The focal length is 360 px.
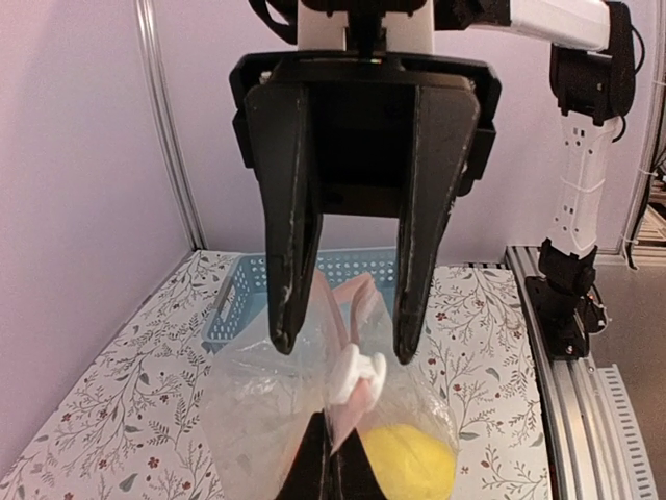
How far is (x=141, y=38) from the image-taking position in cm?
59.4

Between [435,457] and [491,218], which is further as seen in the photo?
[491,218]

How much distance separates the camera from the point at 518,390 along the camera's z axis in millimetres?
404

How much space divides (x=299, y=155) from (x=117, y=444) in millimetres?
498

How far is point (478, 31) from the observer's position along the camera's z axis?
504mm

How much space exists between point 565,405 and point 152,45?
0.973m

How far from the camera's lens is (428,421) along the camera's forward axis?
1.252 ft

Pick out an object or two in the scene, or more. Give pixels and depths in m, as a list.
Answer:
- white slider [359, 380]: 0.079 m

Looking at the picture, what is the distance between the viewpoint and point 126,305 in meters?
0.628

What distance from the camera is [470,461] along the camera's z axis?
333mm

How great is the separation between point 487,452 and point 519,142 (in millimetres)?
532

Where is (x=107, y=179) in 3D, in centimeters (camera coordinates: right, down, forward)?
(-41.8, -12.4, 57.3)

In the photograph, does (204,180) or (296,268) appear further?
(204,180)

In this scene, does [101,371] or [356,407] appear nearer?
[356,407]

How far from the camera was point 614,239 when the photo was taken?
60.8cm

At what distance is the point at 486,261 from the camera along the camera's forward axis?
728 millimetres

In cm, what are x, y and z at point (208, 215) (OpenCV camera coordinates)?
(-29.1, -7.3, 82.0)
